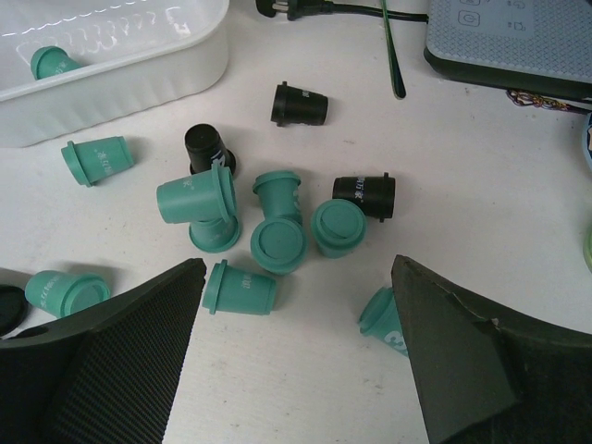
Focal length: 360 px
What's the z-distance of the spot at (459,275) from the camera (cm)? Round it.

26

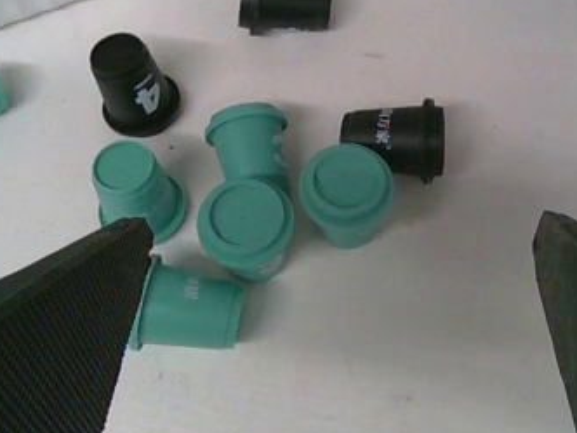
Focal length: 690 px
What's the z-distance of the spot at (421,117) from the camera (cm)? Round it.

28

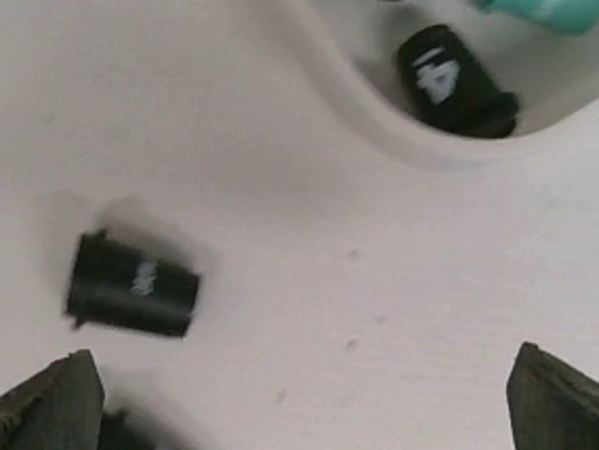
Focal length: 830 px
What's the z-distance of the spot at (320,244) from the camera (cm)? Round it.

30

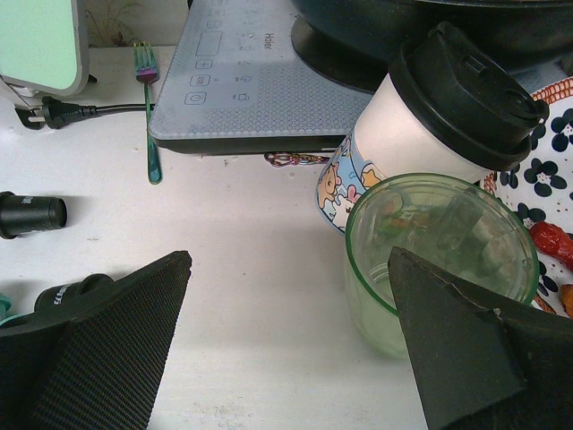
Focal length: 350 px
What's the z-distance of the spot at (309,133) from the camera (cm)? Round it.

27

